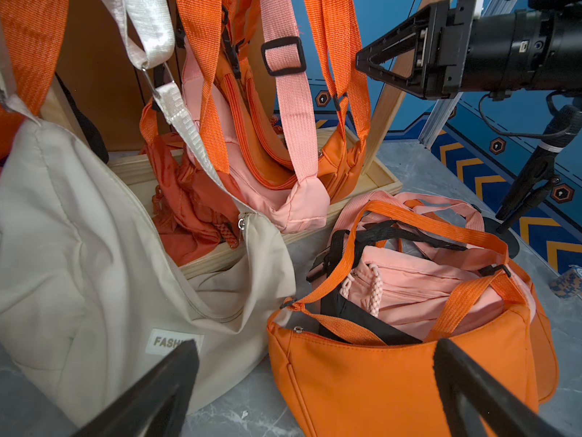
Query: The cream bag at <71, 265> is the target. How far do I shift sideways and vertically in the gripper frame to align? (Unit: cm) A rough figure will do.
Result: 25 to the left and 7 down
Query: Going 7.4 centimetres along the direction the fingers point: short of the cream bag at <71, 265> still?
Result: Yes
